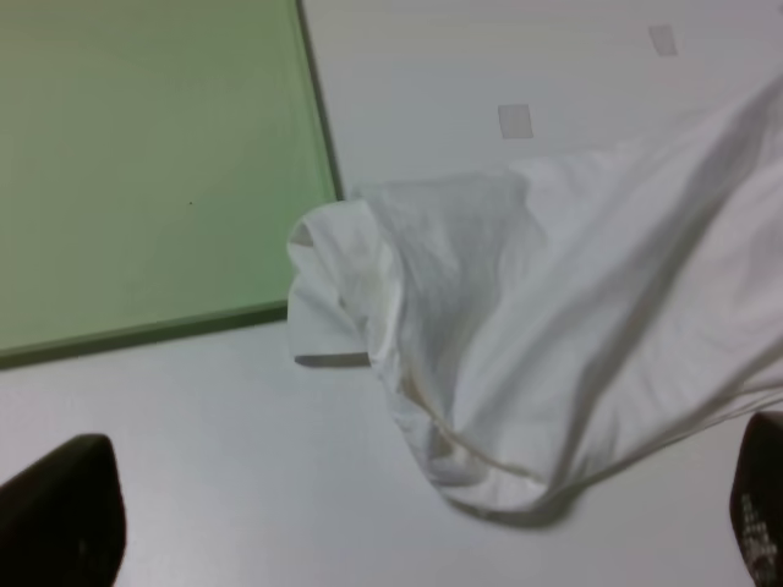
Operator: Still short of the tray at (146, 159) after the jaws advance 47 centimetres straight ahead?
Robot: No
Operator: distance left right from fingers to the tray? Measure in cm.
Robot: Maybe 12.1 centimetres left.
